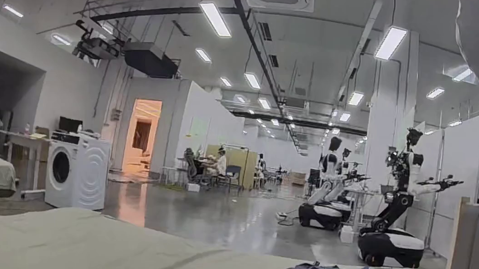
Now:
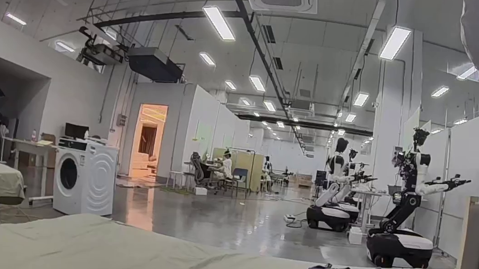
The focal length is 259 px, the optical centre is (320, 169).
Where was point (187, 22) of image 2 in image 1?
[184, 18]
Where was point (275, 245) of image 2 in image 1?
[267, 243]
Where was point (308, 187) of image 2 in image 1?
[301, 186]
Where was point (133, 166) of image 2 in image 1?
[127, 161]
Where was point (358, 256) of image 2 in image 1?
[349, 255]
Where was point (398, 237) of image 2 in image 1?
[390, 236]
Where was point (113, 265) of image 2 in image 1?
[100, 258]
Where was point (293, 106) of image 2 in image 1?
[288, 104]
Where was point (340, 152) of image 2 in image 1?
[333, 151]
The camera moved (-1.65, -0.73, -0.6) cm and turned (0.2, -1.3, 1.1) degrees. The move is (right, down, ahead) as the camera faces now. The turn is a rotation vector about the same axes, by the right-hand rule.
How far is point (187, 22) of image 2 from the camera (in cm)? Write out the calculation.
Match in image 1: (184, 18)
Lens distortion: too large to triangulate
Estimated depth ≈ 608.5 cm
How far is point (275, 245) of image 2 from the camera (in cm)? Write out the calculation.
Match in image 1: (267, 243)
Lens distortion: small
Without the rotation = (267, 243) rotated by (-0.2, 1.3, -1.1) degrees = (274, 245)
Disparity in x = 274 - 275 = -1 px, too small to triangulate
Estimated depth ≈ 296.0 cm
